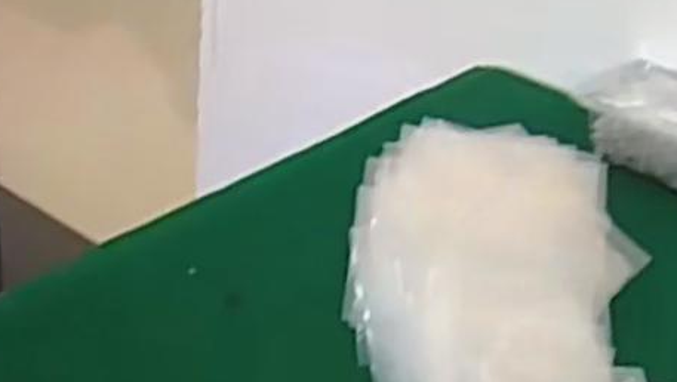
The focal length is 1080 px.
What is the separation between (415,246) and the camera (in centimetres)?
59.5

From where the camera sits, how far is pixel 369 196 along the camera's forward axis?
64.6 cm

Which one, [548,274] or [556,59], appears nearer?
[548,274]

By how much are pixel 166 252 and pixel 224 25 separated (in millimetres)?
552

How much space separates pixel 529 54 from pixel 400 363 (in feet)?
1.729

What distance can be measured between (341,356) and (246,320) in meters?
0.065

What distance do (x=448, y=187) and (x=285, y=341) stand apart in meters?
0.132

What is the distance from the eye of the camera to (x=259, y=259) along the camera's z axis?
2.283 ft

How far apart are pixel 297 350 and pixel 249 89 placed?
60.3 cm

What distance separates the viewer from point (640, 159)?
838 mm

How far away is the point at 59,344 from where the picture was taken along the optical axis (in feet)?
1.996

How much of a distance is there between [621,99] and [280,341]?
0.371 metres

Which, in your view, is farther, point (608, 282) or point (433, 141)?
point (433, 141)

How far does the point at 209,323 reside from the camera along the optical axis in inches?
25.22

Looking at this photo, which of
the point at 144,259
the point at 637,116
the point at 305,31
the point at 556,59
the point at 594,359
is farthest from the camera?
the point at 305,31

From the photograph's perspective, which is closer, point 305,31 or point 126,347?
point 126,347

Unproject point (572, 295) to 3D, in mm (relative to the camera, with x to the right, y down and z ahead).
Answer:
(134, 60, 614)

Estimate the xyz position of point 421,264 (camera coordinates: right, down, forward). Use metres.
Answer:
(0.045, 0.040, 0.589)

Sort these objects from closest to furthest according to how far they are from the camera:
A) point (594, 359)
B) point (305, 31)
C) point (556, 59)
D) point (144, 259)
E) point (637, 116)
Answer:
1. point (594, 359)
2. point (144, 259)
3. point (637, 116)
4. point (556, 59)
5. point (305, 31)

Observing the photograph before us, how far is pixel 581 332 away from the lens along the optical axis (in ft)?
1.979

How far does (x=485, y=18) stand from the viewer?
1.046 m

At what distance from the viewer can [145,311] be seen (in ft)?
2.116

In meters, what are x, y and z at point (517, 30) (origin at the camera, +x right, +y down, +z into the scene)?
(0.170, -0.152, 1.032)
